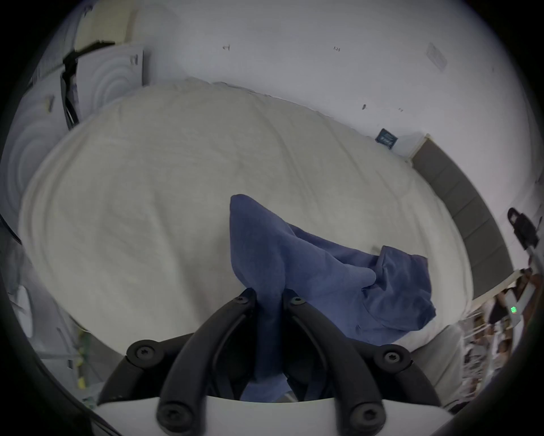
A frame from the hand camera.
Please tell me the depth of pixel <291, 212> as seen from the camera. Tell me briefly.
Depth: 26.8 cm.
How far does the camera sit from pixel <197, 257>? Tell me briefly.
Maybe 18.6 cm.
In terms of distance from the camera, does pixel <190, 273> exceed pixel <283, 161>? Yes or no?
No
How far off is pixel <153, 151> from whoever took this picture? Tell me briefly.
Around 26.1 cm.
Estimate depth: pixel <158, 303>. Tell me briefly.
Looks like 14.0 cm.
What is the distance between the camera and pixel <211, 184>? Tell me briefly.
Close to 25.6 cm.
